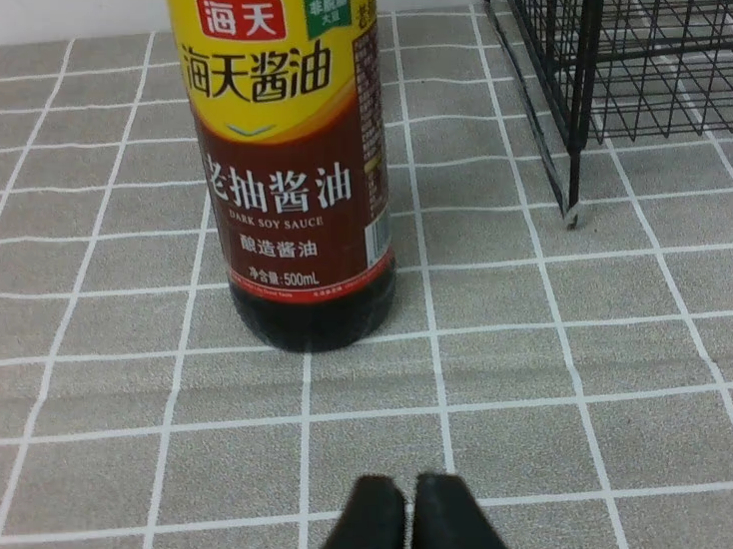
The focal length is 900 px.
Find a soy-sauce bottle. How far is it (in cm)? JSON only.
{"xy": [292, 146], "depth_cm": 28.1}
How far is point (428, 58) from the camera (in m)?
0.536
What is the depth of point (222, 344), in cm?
36.4
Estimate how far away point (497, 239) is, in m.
0.406
